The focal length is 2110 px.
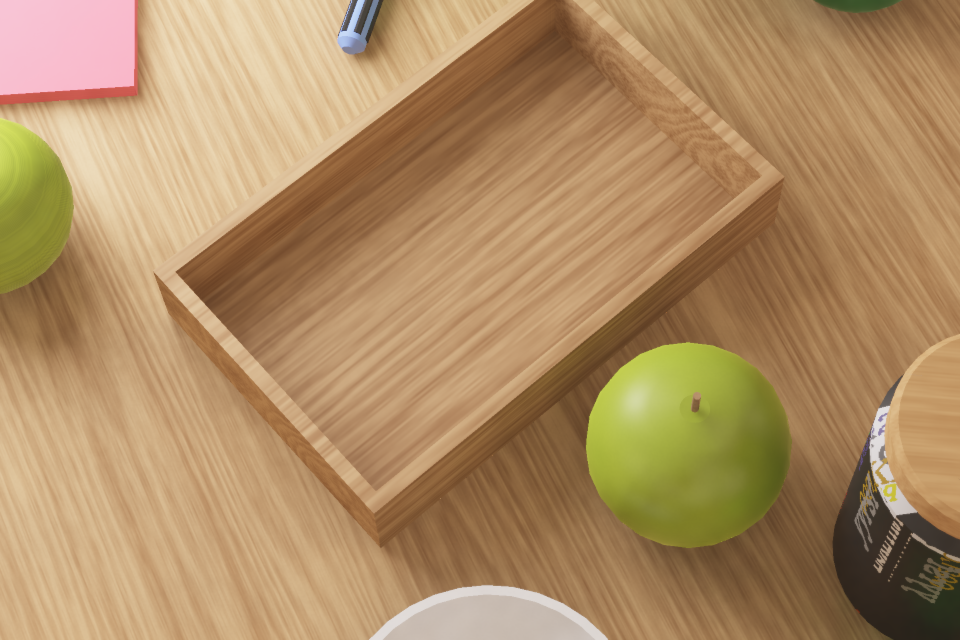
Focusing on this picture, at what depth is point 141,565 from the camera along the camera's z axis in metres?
0.70

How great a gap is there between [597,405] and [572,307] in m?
0.07

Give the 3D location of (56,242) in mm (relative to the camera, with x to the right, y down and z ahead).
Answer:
(-144, -26, 718)

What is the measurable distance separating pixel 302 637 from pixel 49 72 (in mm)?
234

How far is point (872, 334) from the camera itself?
728 mm

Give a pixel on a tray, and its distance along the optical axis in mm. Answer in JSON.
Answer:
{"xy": [468, 253], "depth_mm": 742}

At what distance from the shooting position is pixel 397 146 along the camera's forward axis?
75.7cm

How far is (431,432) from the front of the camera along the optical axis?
2.341 feet

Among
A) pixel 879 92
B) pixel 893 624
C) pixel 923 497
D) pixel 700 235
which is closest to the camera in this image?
pixel 923 497

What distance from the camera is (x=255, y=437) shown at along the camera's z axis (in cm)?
71.7

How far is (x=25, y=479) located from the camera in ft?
2.34

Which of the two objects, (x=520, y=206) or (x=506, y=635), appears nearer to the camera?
(x=506, y=635)

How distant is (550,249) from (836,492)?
13.0 centimetres

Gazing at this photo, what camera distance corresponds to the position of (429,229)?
74.6 centimetres

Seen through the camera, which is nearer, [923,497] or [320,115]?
[923,497]

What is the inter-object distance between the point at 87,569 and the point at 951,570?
281mm

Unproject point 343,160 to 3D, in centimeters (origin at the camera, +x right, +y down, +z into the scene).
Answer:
(-4.7, -5.5, 73.5)

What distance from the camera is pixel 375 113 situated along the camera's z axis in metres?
0.73
